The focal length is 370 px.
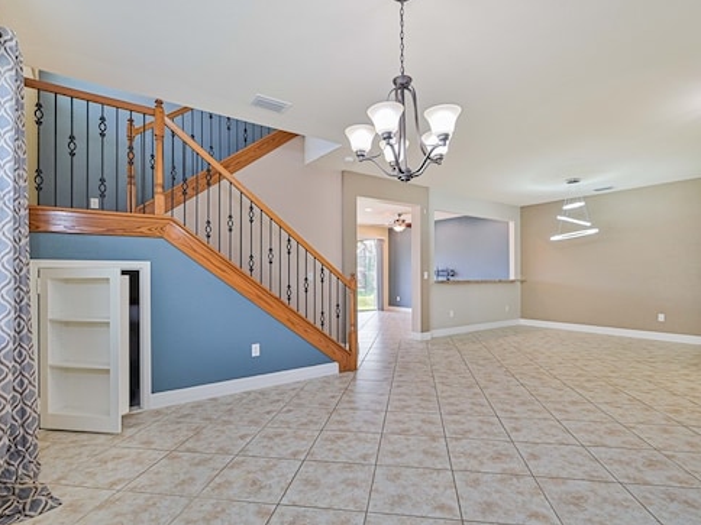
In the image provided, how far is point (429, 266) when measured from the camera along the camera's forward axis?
6.59 m

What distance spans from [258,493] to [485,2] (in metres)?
2.95

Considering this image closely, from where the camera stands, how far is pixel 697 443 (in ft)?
7.88

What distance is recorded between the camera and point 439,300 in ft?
22.5

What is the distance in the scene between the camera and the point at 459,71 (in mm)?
2830

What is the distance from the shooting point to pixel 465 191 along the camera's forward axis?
22.9 ft

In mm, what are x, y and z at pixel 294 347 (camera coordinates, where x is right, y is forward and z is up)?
(-605, 3944, -941)

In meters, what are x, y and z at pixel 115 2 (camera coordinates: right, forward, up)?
(-1.33, 2.16, 1.46)

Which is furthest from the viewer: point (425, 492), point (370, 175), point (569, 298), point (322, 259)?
point (569, 298)

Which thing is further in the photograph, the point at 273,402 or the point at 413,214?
the point at 413,214

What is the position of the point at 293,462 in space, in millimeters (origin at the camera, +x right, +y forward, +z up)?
(-352, 2201, -1239)

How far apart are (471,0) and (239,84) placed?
184 centimetres

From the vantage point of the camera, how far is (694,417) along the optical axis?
2.86 m

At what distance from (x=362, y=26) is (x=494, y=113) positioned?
180 cm

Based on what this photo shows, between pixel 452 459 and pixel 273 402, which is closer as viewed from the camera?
pixel 452 459

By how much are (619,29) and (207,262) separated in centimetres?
349

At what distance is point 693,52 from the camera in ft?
8.51

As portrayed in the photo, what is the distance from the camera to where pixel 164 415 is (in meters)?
2.95

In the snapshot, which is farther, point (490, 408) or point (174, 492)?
point (490, 408)

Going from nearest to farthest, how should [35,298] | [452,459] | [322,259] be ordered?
1. [452,459]
2. [35,298]
3. [322,259]

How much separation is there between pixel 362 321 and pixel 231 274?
18.8 ft

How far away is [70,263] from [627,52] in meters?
4.32

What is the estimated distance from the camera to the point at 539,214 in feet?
26.2
